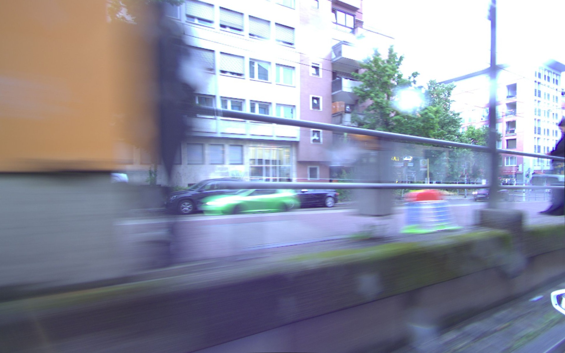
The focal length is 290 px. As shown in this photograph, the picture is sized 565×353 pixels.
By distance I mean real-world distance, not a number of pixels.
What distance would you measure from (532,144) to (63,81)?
207 ft

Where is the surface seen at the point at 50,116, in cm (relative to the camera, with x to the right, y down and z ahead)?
(-105, -27, 130)

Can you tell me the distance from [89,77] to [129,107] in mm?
350

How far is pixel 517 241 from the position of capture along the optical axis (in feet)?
11.0

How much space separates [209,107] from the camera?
65.9 inches

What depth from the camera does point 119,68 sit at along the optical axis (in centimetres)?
143

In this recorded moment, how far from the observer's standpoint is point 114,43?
1.23 m

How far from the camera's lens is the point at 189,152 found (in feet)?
5.79

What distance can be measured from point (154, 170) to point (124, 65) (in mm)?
533

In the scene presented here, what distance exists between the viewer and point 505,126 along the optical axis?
5114 cm

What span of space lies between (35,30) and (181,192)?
0.93 metres

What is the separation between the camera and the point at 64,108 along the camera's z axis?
4.34 ft

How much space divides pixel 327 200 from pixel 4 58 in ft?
56.8

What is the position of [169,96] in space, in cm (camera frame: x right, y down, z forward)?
(-63, -44, 160)

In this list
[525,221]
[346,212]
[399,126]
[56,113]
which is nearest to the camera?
[56,113]

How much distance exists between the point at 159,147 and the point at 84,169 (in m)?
0.36

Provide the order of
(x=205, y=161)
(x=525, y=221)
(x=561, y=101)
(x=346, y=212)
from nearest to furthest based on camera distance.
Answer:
(x=205, y=161) → (x=346, y=212) → (x=525, y=221) → (x=561, y=101)

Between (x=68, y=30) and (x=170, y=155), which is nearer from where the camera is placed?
(x=68, y=30)

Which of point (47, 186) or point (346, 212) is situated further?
point (346, 212)

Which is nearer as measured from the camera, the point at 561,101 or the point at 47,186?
the point at 47,186

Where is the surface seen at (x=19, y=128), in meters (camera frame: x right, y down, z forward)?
(-1.05, -0.19, 1.15)

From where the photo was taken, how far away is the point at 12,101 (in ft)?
4.07

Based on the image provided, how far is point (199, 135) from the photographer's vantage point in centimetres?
174
